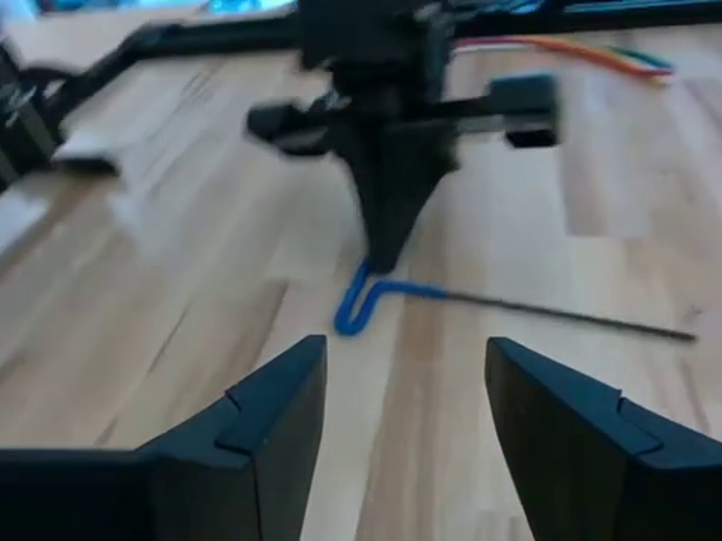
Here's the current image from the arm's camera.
How far back from the lens is the surface at column 212, row 501? Answer in mm. Leave out the unit.
47
Tell me the distance between the camera and the surface at column 26, row 472. Answer in mm. Leave out the unit.
35
Tell me how far into the scene the surface at column 178, row 145 sits, measured from the camera. Answer in mm. Leave out the unit.
440
Measured from the camera, is the surface at column 87, row 60 farther than the surface at column 531, row 326? (Y/N)
Y.
